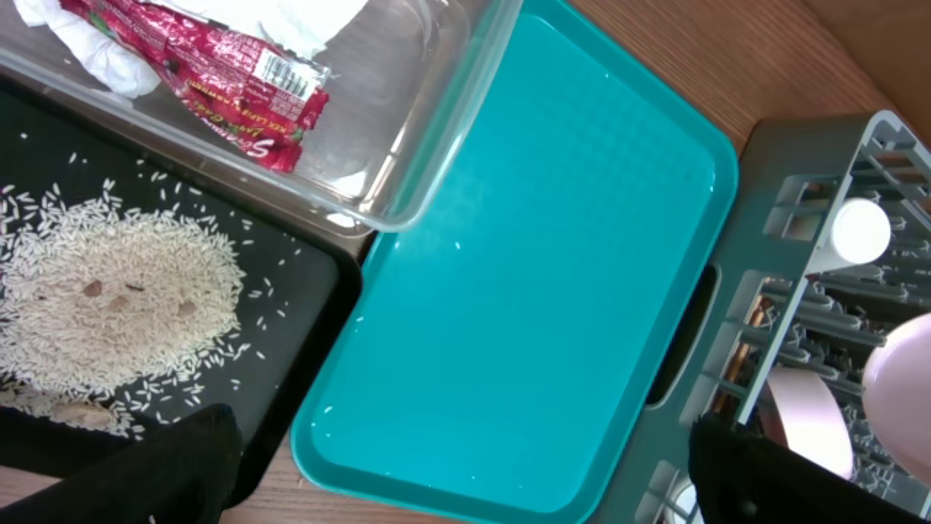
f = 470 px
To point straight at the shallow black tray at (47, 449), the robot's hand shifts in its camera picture down.
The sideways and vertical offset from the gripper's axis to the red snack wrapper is 125 mm left and 43 mm up.
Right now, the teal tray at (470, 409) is 318 mm from the gripper tips.
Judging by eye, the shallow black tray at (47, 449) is 286 mm from the camera.
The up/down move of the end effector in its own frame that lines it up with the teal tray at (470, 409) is 215 mm down.
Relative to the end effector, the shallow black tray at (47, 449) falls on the left.
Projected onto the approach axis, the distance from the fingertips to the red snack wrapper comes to 216 mm.
